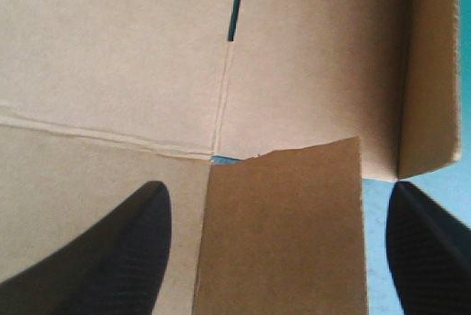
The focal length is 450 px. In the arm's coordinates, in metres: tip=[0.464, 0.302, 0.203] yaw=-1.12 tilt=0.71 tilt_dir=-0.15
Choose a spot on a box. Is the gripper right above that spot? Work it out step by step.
Box: pixel (118, 86)
Going straight down, the gripper lands at: (170, 200)
Error right in the image ≈ -0.029 m
Error up in the image ≈ 0.054 m
Image right, in the arm's axes = (cos(yaw), sin(yaw)) = (cos(-1.12), sin(-1.12)) = (0.436, -0.900)
Image up, in the arm's axes = (-sin(yaw), cos(yaw)) = (0.900, 0.436)
Move = error right × image right + error up × image up = -0.029 × (0.436, -0.900) + 0.054 × (0.900, 0.436) = (0.036, 0.050) m
New position = tip + move = (0.464, 0.302) + (0.036, 0.050) = (0.500, 0.352) m
Distance to move = √(0.036² + 0.050²) = 0.062 m
Lined up (within 0.02 m)? 0.062 ≥ 0.02, so no
